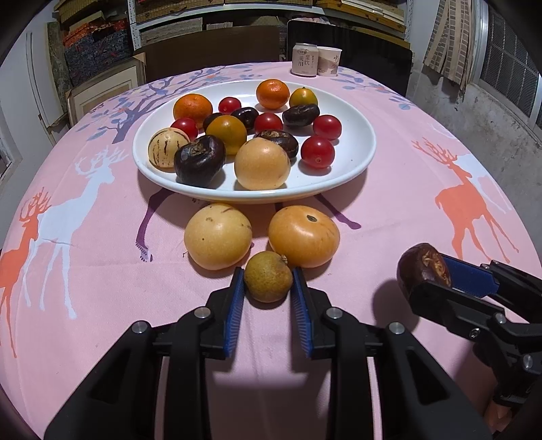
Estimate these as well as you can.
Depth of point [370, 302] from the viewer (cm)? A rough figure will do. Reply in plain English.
The distance between the lens and point [370, 302] is 12 cm.
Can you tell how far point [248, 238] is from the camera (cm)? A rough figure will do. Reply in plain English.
In this image, the depth of point [248, 238] is roughly 12 cm.
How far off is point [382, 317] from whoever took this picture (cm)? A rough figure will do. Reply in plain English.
Relative to the camera, point [382, 317] sits at a depth of 11 cm.
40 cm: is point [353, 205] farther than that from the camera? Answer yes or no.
no
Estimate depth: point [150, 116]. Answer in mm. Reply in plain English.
Measured from the camera, point [150, 116] is 198 mm away.
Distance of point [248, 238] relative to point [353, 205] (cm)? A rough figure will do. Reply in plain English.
The vector from point [353, 205] to point [248, 238] has a length of 10 cm.
